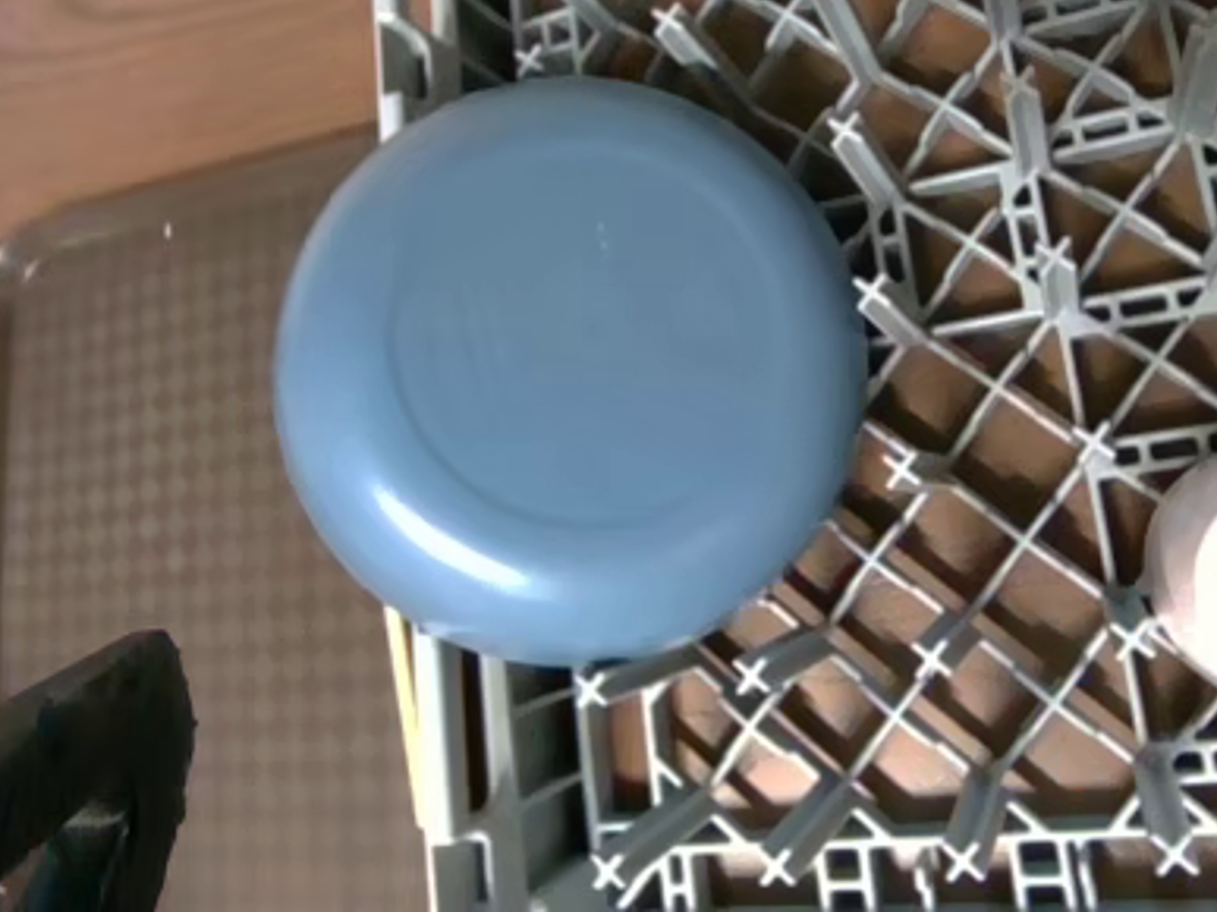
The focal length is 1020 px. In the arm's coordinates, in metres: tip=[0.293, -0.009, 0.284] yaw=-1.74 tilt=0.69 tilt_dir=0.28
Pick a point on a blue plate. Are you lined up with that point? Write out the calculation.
Blue plate: pixel (577, 341)
Spot straight below the gripper: (997, 577)
Gap right in the picture ≈ -0.110 m
Gap up in the picture ≈ 0.072 m
Picture right, in the arm's axes = (cos(yaw), sin(yaw)) = (cos(-1.74), sin(-1.74)) = (-0.168, -0.986)
Picture up, in the arm's axes = (-sin(yaw), cos(yaw)) = (0.986, -0.168)
Move = gap right × picture right + gap up × picture up = -0.110 × (-0.168, -0.986) + 0.072 × (0.986, -0.168) = (0.089, 0.096) m
Target = tip + move = (0.293, -0.009) + (0.089, 0.096) = (0.382, 0.087) m
Distance to move = √(0.089² + 0.096²) = 0.131 m
Lined up (within 0.02 m)? 0.131 ≥ 0.02, so no
